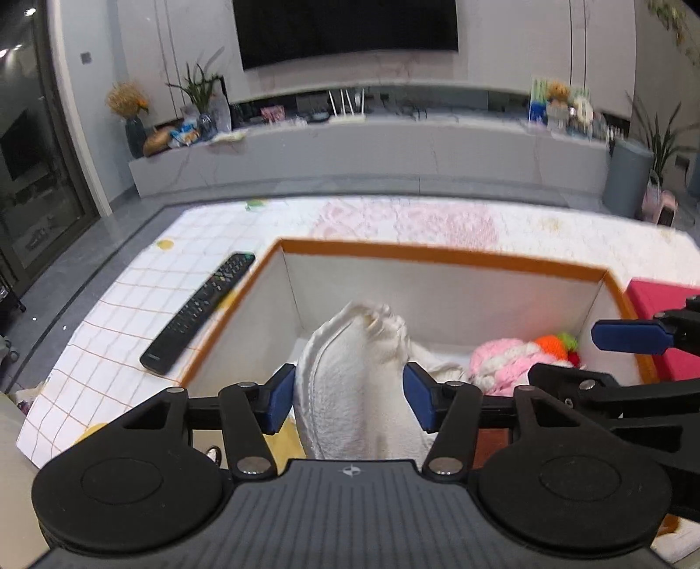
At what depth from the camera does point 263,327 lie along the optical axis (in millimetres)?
272

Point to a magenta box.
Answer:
(660, 297)

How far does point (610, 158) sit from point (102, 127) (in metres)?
3.173

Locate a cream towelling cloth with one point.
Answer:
(354, 384)

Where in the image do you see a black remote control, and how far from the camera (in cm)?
[201,310], 37.6 cm

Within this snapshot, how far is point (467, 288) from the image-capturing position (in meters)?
0.271

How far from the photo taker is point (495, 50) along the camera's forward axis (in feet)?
4.047

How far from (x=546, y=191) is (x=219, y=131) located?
1.935 metres

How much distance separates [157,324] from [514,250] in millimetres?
511

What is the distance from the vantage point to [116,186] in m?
1.889

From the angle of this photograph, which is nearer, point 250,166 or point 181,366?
point 181,366

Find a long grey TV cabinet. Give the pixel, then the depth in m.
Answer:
(372, 153), 1.578 m

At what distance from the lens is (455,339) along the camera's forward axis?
1.029 ft

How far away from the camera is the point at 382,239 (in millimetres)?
482

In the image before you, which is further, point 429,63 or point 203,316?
point 429,63

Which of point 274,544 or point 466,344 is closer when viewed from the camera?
point 274,544

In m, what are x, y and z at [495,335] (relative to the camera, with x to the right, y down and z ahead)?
(0.143, 0.042, 0.298)

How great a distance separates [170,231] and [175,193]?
163.5cm

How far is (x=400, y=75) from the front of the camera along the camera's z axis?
145.7 cm

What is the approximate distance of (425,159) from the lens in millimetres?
1540

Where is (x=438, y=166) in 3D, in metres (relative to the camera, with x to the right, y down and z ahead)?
(0.449, -0.647, 1.553)
